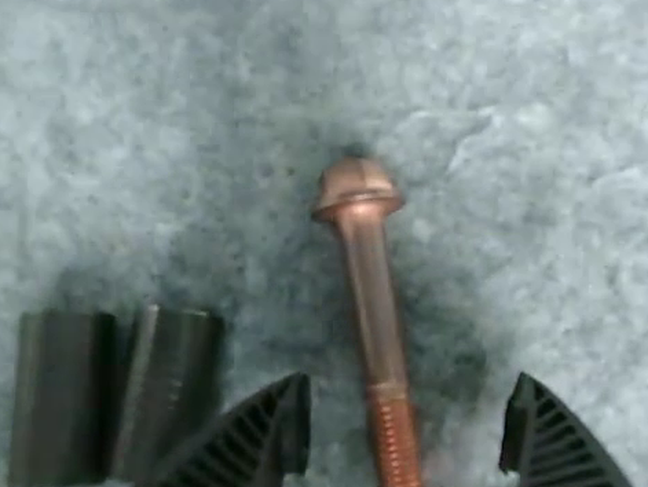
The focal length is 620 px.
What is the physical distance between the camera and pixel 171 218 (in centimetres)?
13.9

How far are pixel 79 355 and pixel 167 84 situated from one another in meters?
0.064

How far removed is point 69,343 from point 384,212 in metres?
0.067

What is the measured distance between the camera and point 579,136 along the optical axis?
0.139 m

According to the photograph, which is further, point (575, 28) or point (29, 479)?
point (575, 28)

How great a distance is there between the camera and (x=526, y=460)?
95mm

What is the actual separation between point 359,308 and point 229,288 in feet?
0.101

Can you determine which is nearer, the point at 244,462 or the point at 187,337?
the point at 244,462

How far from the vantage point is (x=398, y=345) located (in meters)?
0.121

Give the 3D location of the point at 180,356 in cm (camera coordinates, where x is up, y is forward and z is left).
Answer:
(-2.2, 12.2, 2.8)

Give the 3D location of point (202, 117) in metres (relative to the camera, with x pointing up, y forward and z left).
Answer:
(0.028, 0.145, 0.027)

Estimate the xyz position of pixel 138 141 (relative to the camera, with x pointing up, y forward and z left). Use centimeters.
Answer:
(2.3, 14.4, 4.2)

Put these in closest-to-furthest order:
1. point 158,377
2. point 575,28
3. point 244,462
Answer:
point 244,462, point 158,377, point 575,28

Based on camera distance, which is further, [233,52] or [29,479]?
[233,52]

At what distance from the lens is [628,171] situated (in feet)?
0.447

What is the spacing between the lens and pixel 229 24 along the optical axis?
15.0 cm

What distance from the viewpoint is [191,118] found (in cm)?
14.5

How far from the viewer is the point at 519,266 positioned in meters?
0.133

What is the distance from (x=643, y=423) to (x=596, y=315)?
0.078 feet

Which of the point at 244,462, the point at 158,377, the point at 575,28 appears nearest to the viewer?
the point at 244,462

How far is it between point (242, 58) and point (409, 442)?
0.093 m

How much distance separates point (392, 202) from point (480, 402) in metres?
0.045

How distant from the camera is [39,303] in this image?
0.137 m
